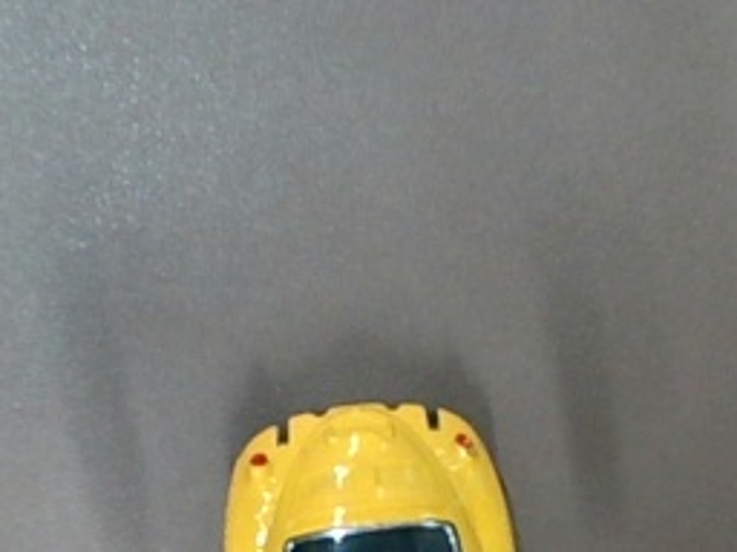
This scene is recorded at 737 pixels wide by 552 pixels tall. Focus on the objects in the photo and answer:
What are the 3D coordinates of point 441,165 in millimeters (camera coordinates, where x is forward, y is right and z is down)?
(198, 13, -19)

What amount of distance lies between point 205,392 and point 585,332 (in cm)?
6.8

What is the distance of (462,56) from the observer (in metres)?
0.198

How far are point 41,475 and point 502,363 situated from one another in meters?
0.083

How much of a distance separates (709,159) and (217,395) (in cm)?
9.7

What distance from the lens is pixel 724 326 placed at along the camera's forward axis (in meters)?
0.200

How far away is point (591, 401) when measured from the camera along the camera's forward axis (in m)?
0.199

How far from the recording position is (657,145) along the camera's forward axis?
7.85 inches

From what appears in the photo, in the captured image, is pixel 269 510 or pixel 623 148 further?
pixel 623 148

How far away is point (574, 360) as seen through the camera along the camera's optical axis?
0.653 ft

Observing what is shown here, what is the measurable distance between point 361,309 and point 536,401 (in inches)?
1.40

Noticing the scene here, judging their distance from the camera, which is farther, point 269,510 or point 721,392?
point 721,392

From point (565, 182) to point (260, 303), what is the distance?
0.189 feet

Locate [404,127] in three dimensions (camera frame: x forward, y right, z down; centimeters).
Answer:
(19.8, 0.7, -2.5)

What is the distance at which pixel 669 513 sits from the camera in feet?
0.654

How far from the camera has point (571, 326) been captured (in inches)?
7.83

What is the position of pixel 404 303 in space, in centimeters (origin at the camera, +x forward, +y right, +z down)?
(19.8, 0.7, 0.5)

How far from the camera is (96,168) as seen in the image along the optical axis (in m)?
0.196

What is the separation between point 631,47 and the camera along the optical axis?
199 mm

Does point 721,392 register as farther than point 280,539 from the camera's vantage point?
Yes

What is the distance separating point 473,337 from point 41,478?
79mm
